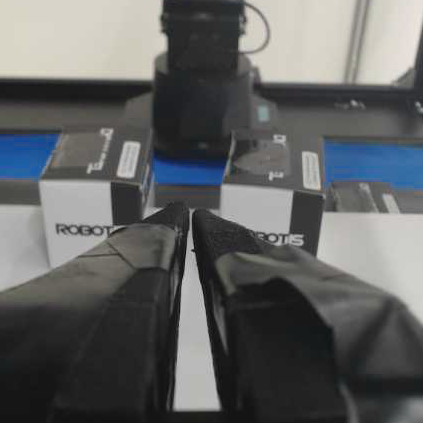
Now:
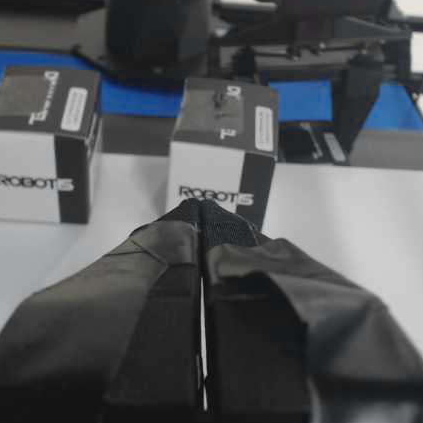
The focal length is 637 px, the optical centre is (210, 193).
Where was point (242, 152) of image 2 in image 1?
[290, 192]
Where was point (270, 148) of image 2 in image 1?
[318, 187]
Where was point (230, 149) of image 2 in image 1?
[278, 189]
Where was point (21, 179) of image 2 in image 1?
[79, 227]
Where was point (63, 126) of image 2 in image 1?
[119, 174]
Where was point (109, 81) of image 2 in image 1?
[158, 158]
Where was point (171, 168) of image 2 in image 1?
[222, 211]
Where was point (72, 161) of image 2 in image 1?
[127, 210]
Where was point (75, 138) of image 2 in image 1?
[130, 184]
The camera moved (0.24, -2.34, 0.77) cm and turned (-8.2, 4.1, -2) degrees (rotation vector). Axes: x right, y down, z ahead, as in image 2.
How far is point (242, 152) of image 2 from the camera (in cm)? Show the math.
Match in image 1: (290, 192)
Lens distortion: small
Corrected for the turn = (290, 192) rotated by (8.2, -4.1, 2) degrees = (246, 102)
Parallax in y = 102 - 152 = -50 px
Pixels from centre = 102 - 193 = -91 px
Depth = (focal length * move down - pixels from centre * move ahead) / parallax = (637 * (-2.34) - (-91) * 0.77) / (-50) = (-1490.58 - (-70.07)) / (-50) = -1420.51 / (-50) = 28.4 cm
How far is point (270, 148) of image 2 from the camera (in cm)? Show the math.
Match in image 1: (318, 187)
Lens distortion: small
Corrected for the turn = (318, 187) rotated by (8.2, -4.1, 2) degrees = (274, 99)
Parallax in y = 99 - 148 = -49 px
Pixels from centre = 99 - 193 = -94 px
Depth = (focal length * move down - pixels from centre * move ahead) / parallax = (637 * (-2.34) - (-94) * 0.77) / (-49) = (-1490.58 - (-72.38)) / (-49) = -1418.2 / (-49) = 28.9 cm
